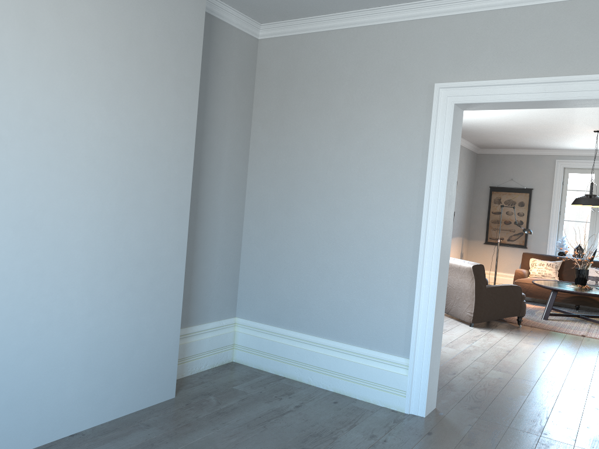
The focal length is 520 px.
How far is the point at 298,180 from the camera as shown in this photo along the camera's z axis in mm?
4011

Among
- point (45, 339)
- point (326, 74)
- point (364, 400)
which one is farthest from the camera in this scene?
point (326, 74)

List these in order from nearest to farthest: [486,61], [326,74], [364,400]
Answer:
1. [486,61]
2. [364,400]
3. [326,74]

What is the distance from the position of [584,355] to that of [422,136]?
3576mm

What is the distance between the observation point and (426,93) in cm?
348

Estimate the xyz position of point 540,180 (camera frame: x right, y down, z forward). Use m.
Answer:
(4.50, -0.75, 9.71)

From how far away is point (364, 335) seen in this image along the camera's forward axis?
3.69 metres

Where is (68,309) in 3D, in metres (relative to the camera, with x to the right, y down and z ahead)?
(-1.20, 0.46, 2.69)

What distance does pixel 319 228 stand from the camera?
3.90 m

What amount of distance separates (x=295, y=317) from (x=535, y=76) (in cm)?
234

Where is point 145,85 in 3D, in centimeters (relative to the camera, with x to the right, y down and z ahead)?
(-89, -78, 298)

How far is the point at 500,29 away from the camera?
3.23 metres

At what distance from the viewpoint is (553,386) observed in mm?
4319

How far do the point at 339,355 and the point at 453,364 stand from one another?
1505 mm

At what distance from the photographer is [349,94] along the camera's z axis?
379 cm

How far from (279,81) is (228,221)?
118cm

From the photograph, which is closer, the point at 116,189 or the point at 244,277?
the point at 116,189

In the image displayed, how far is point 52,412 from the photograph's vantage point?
2669mm

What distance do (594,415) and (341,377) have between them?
1.83 metres

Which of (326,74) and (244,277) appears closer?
(326,74)

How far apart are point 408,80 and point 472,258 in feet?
24.6

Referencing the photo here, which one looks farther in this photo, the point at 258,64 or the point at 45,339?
the point at 258,64

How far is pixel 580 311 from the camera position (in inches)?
327
